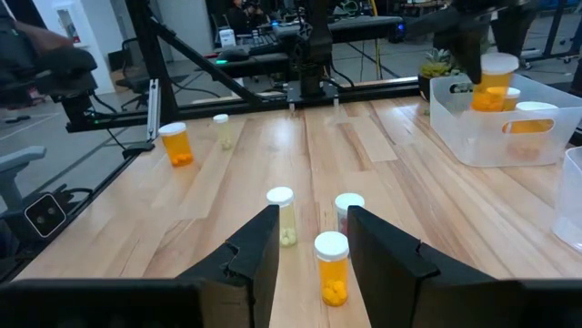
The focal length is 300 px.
[request] If I'm looking through this camera, how far away is point (549, 113)? Tell me briefly.
[reply] Close to 14.1 inches.
[request] If I'm looking through this camera, how far away is point (184, 226)? Tell me briefly.
[reply] Close to 14.0 inches.
[request] If I'm looking through this camera, how far away is point (123, 64)? Tell me briefly.
[reply] Close to 138.2 inches.
